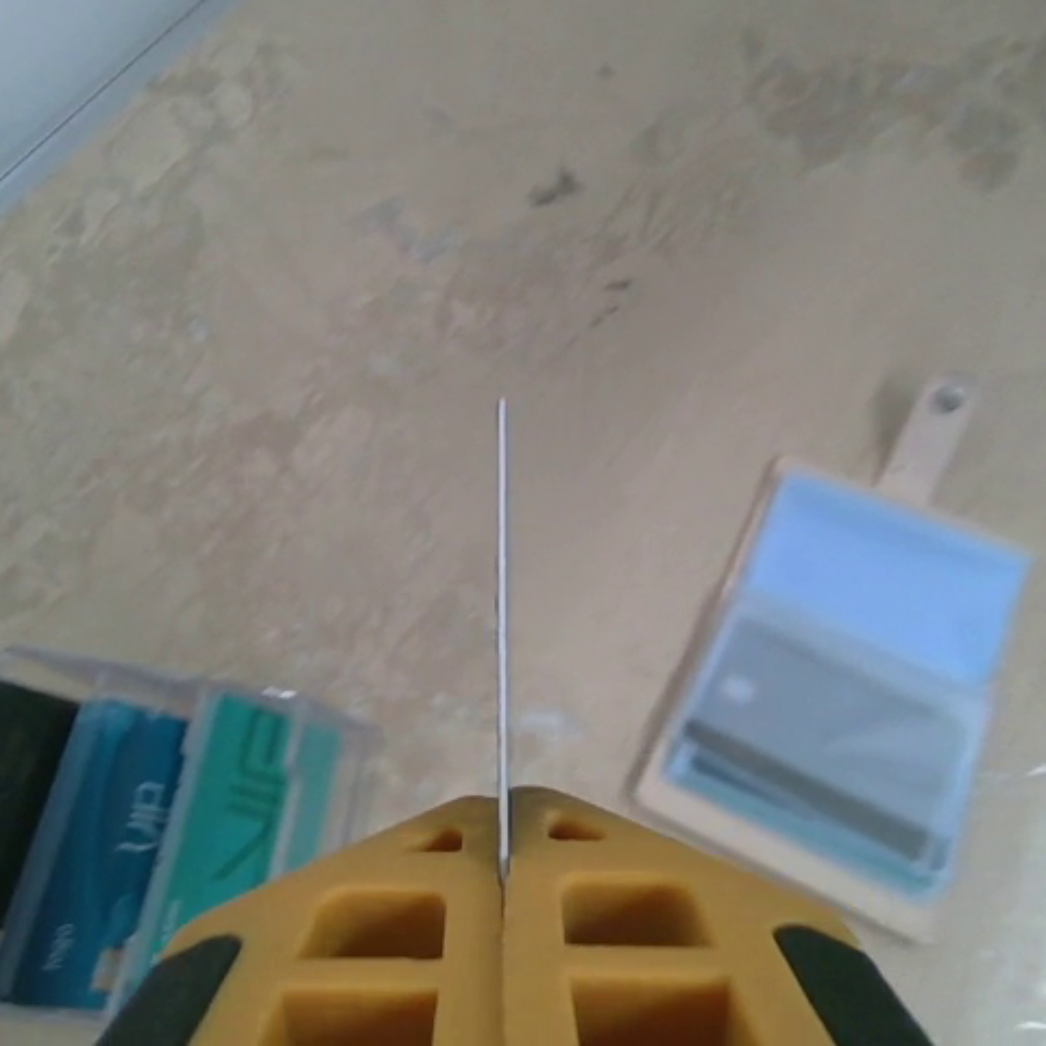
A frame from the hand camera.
<question>The grey card width? Round it.</question>
<answer>Approx. 10 centimetres.</answer>
